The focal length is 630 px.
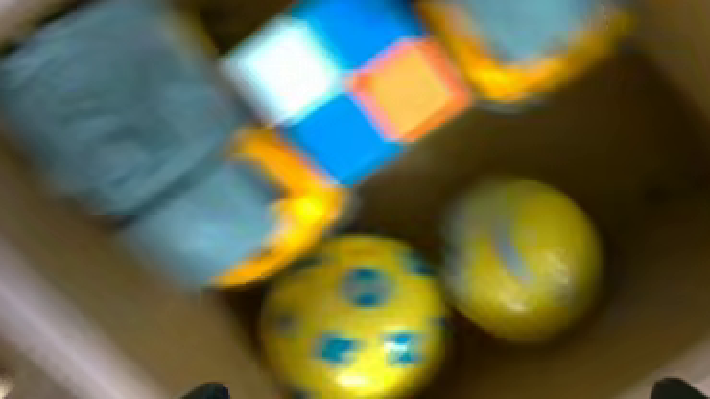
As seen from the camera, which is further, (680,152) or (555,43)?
(680,152)

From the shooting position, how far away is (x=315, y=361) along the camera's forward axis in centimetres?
21.4

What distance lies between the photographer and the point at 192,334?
0.210 metres

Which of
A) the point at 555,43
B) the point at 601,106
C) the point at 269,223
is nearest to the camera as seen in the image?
the point at 555,43

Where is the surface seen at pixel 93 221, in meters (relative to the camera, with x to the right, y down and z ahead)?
(-0.075, 0.006, 0.195)

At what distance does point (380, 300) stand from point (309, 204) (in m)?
0.040

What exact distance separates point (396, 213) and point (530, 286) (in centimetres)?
7.1

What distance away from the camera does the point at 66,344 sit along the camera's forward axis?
0.564 ft

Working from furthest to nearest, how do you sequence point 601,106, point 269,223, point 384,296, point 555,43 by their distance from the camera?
point 601,106 → point 384,296 → point 269,223 → point 555,43

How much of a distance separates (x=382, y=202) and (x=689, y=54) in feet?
0.417

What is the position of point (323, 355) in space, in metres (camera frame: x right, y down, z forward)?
(-0.010, 0.052, 0.212)

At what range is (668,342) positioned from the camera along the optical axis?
182 mm

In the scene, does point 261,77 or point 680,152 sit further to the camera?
point 680,152

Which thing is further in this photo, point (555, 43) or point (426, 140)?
point (426, 140)

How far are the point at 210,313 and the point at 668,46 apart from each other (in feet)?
0.589

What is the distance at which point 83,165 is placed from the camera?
7.12 inches

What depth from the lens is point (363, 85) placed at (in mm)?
188

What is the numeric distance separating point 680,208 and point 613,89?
2.18 inches

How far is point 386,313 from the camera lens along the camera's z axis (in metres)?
0.211

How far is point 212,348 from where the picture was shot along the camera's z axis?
0.215m

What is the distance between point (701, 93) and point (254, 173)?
143mm

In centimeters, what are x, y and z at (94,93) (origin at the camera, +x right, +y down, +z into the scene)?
(-6.7, -2.8, 17.3)

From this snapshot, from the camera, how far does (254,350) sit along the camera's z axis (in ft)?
0.777
